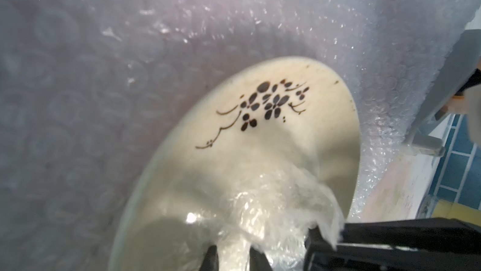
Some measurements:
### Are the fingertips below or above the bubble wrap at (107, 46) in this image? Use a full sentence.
The fingertips appear below the bubble wrap at (107, 46) in the image.

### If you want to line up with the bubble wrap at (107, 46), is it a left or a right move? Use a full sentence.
The bubble wrap at (107, 46) lies to the gripper's left.

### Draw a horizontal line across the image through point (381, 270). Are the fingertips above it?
Yes.

